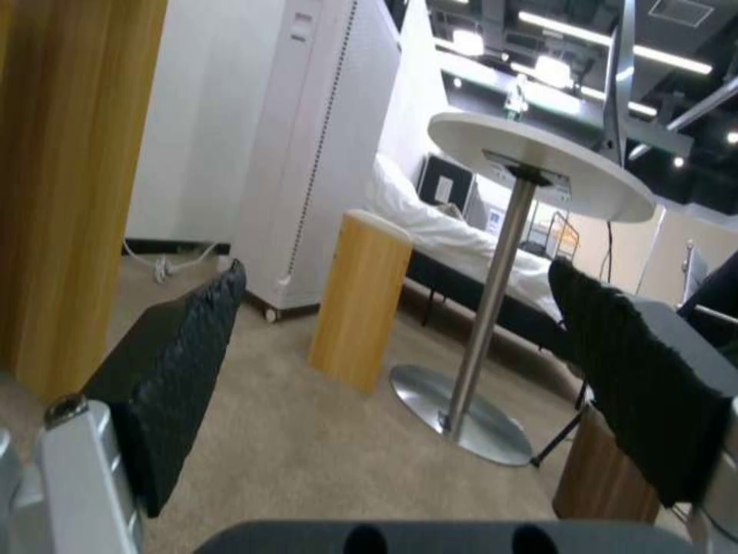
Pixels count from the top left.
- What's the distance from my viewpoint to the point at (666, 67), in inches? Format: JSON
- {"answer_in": 201.6}
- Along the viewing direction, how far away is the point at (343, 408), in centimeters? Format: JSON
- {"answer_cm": 104.4}
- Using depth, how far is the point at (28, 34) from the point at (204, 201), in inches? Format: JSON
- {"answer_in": 42.1}
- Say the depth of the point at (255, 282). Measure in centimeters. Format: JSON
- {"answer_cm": 136.4}
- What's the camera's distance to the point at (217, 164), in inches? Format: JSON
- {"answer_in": 66.0}
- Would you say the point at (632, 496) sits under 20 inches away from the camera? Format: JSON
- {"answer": false}
